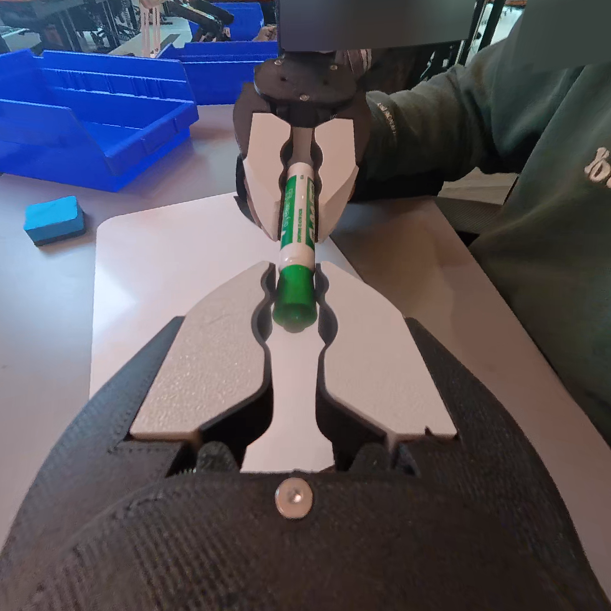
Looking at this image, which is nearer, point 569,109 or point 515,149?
point 569,109

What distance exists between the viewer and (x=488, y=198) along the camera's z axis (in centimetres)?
123.3

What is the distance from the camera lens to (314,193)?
18.0 centimetres

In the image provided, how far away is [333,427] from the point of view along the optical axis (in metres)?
0.075

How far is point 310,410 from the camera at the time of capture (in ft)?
0.692

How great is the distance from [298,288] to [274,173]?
96 millimetres

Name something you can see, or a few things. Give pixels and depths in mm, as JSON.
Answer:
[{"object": "grey table", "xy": [7, 336], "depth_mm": 240}, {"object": "white-barrelled green dry-erase marker", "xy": [297, 221], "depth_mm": 155}]

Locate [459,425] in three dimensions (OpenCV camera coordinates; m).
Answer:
(0.032, 0.025, 0.068)

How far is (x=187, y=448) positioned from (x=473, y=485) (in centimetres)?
5.4

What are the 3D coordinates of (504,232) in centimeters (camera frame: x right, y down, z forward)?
(19.0, -7.1, 30.0)

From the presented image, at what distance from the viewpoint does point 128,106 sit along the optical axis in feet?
1.561

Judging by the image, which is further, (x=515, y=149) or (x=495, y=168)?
(x=495, y=168)

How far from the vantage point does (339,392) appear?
0.241ft

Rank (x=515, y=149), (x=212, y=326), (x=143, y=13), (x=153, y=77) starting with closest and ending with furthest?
1. (x=212, y=326)
2. (x=515, y=149)
3. (x=153, y=77)
4. (x=143, y=13)

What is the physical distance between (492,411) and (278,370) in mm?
170

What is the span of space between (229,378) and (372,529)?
0.042 meters

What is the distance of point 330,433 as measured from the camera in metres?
0.078

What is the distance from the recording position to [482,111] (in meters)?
0.348
